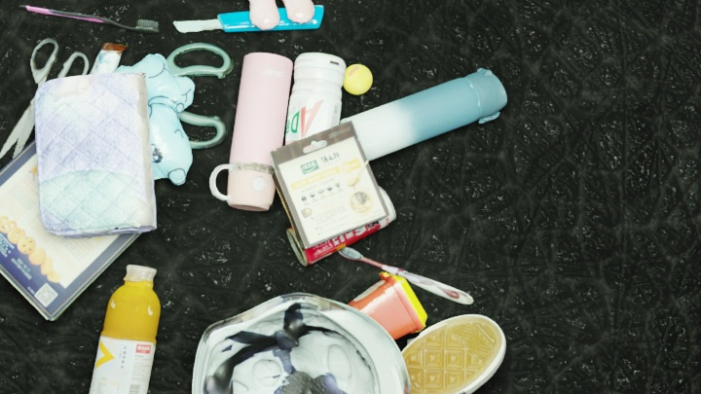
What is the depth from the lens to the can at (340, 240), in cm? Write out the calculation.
Edges: (292, 250), (393, 203)
Actual span across the view ≈ 14.3 cm
Apparent span = √((393 − 292)² + (250 − 203)²) = 111 px
Focal length ≈ 890 px
Depth = focal length × actual span ÷ apparent span = 890 × 14.3 ÷ 111 = 114.7 cm
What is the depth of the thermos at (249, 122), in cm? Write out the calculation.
Edges: (263, 52), (238, 208)
Actual span across the view ≈ 20.4 cm
Apparent span = √((263 − 238)² + (208 − 52)²) = 158 px
Depth = focal length × actual span ÷ apparent span = 890 × 20.4 ÷ 158 = 114.9 cm
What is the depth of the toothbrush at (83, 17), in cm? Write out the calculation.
Edges: (27, 11), (158, 26)
Actual span across the view ≈ 17.5 cm
Apparent span = √((158 − 27)² + (26 − 11)²) = 132 px
Depth = focal length × actual span ÷ apparent span = 890 × 17.5 ÷ 132 = 118.0 cm
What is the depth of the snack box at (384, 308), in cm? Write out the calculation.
Edges: (370, 286), (424, 327)
Actual span across the view ≈ 8.5 cm
Apparent span = √((424 − 370)² + (327 − 286)²) = 68 px
Depth = focal length × actual span ÷ apparent span = 890 × 8.5 ÷ 68 = 111.2 cm
